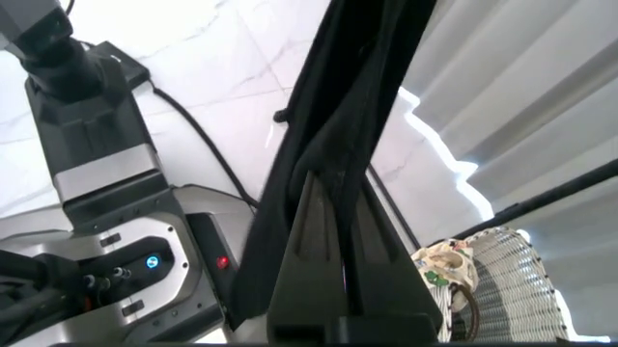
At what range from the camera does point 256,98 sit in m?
1.273

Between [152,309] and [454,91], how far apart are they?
131.9 centimetres

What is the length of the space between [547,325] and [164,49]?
1511 mm

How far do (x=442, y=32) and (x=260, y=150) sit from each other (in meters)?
0.893

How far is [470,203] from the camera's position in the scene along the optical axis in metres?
1.318

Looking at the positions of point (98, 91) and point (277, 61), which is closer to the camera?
point (98, 91)

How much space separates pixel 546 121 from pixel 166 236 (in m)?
1.202

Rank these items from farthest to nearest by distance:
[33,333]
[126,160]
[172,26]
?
[172,26] → [126,160] → [33,333]

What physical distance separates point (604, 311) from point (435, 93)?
99.5 cm

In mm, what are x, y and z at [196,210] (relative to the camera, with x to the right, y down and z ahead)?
(-266, 92, 759)

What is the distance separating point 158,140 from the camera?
1085 mm

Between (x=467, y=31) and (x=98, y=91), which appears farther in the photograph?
(x=467, y=31)

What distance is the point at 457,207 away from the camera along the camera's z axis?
1290 millimetres

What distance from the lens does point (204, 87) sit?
4.048ft

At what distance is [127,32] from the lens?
1260 mm

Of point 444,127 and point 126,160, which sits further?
point 444,127

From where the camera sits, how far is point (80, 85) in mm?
494

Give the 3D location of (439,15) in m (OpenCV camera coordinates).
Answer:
(0.545, -0.641, 1.262)

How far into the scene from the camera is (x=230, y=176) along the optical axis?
1089 millimetres

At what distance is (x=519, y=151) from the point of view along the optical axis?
1.138 meters

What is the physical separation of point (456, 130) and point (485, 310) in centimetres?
77.5

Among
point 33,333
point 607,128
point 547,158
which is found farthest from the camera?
point 547,158

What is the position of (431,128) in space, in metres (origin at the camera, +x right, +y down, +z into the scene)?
(0.581, -0.206, 1.447)
